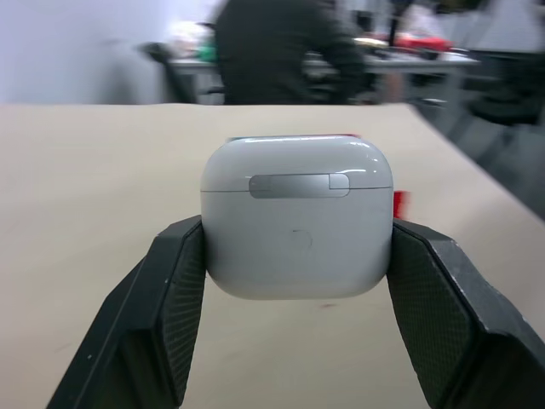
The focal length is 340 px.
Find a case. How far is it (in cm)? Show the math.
Pixel: (296, 217)
Endpoints: (202, 217), (392, 217)
Size in the image = 392 − 202 = 190 px
Real size ≈ 5.1 cm
Depth = focal length × real size / size in the image = 340 × 5.1 / 190 = 9.1 cm
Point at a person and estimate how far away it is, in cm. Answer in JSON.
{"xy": [281, 43], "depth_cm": 100.1}
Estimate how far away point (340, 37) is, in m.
1.025
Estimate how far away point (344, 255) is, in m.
0.088
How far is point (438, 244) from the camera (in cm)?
7.6
